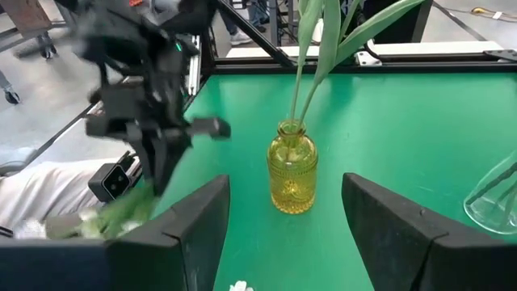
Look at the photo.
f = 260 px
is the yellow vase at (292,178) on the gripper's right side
Yes.
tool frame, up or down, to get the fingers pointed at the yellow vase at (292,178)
down
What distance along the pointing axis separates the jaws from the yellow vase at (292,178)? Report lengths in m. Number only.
0.189
